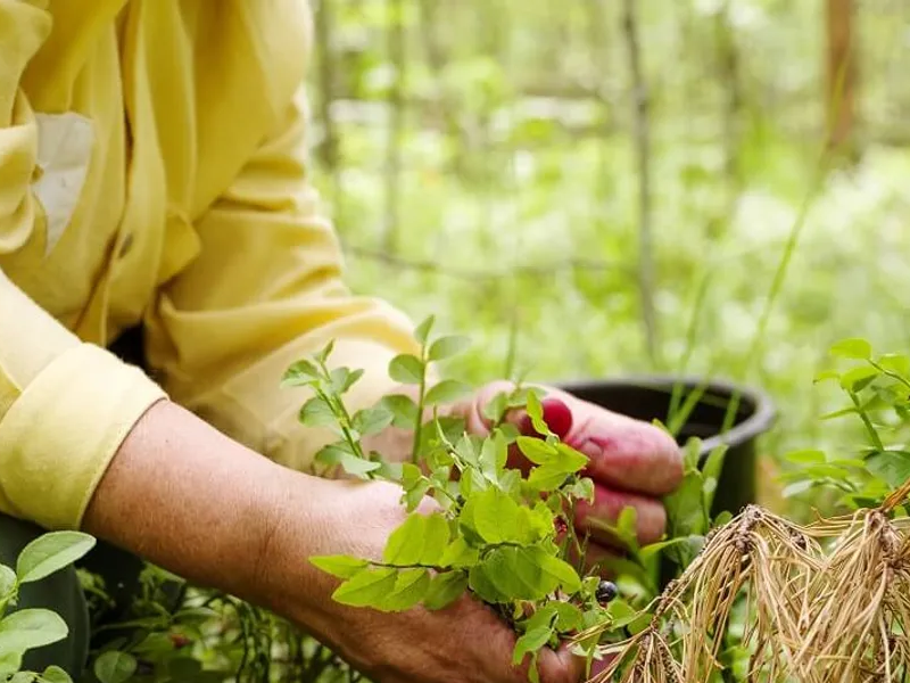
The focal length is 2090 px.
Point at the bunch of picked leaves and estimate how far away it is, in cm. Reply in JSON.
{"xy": [460, 499], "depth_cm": 95.6}
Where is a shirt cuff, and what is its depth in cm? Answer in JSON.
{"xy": [63, 437], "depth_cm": 103.0}
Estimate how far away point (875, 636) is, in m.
0.849
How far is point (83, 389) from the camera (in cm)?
103.7
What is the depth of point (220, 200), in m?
1.411
